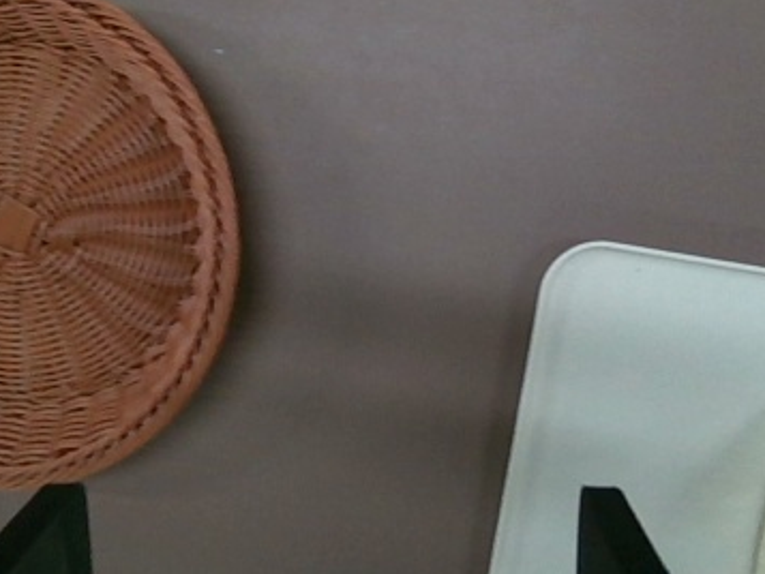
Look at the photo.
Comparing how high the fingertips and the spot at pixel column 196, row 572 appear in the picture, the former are higher.
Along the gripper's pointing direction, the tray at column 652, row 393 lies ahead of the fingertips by 30.7 cm.
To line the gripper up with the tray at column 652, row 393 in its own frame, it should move 15.9 cm to the right and 9.5 cm down.
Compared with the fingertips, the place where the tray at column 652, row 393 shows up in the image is higher.
